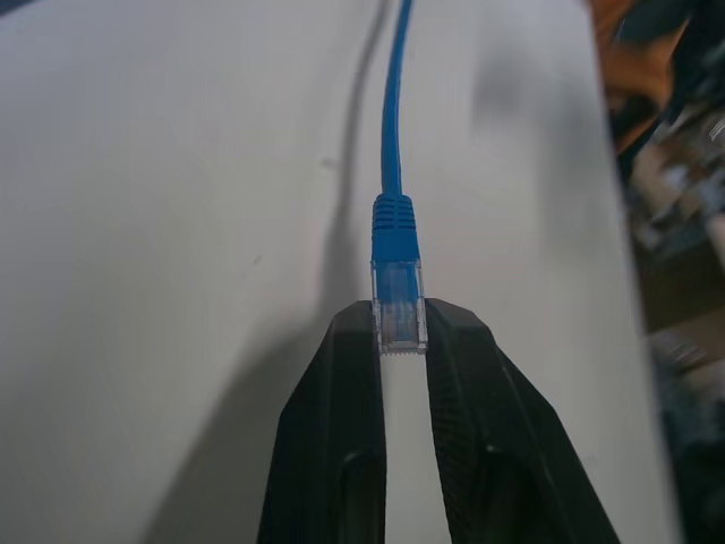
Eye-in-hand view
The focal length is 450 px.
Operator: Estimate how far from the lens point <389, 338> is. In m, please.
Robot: Point <389, 338> sits about 0.090 m away.
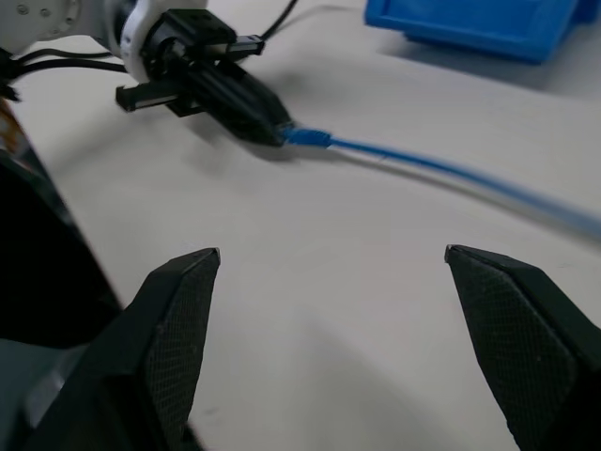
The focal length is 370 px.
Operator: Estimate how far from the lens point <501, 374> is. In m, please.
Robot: Point <501, 374> sits about 0.075 m away.
